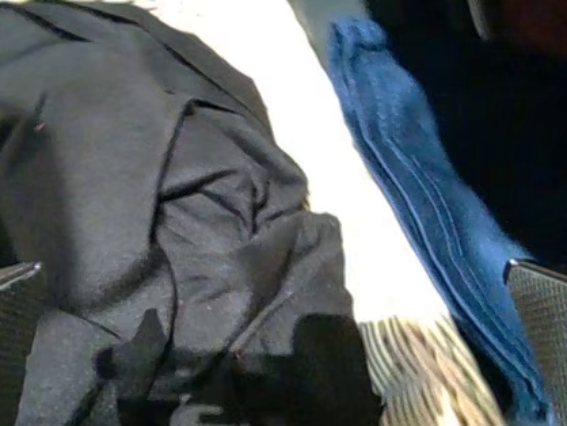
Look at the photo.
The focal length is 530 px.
Now determine: the spot at pixel column 362, row 385 or the spot at pixel column 25, row 297, which is farther from the camera? the spot at pixel column 362, row 385
Along the viewing direction, how far away is the spot at pixel column 375, row 368? ~18.4 cm
Estimate depth: the spot at pixel column 75, row 7. ~22.4 cm
